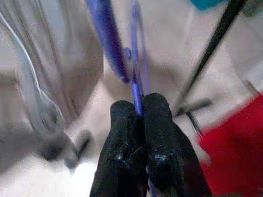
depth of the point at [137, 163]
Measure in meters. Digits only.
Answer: 0.06
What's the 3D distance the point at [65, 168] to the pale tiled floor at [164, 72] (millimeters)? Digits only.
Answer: 695
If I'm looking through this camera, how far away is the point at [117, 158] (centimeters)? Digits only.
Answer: 6
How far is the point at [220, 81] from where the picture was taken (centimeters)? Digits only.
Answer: 87
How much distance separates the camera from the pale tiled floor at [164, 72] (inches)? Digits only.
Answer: 36
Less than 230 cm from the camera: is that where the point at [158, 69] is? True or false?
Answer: true
